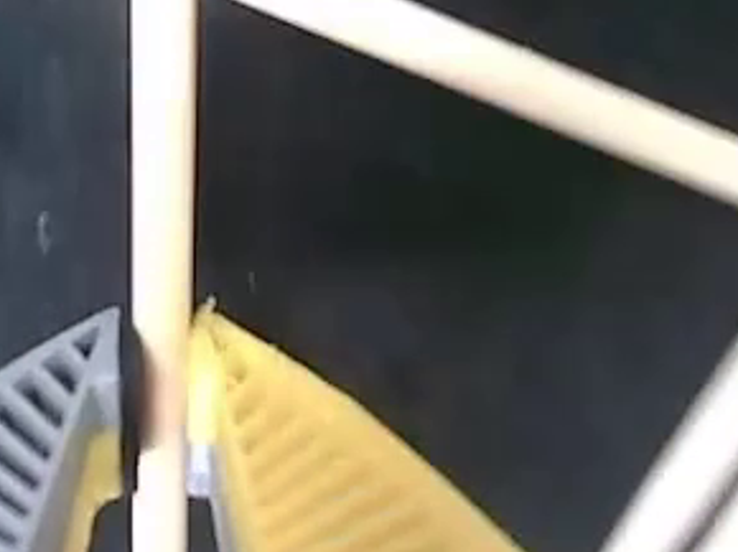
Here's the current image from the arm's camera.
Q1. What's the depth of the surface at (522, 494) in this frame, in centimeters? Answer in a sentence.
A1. The camera is separated from the surface at (522, 494) by 16.1 cm.

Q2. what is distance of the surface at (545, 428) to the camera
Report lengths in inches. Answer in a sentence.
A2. The distance between the lens and the surface at (545, 428) is 6.1 in.

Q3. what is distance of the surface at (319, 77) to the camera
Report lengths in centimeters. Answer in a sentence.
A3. The distance between the lens and the surface at (319, 77) is 12.6 cm.

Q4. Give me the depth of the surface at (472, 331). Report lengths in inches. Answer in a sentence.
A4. Relative to the camera, the surface at (472, 331) sits at a depth of 5.8 in.

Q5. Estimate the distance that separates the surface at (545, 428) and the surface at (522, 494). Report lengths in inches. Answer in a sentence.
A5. The real-world distance between the surface at (545, 428) and the surface at (522, 494) is approximately 0.4 in.

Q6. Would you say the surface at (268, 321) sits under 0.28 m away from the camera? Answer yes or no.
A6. yes

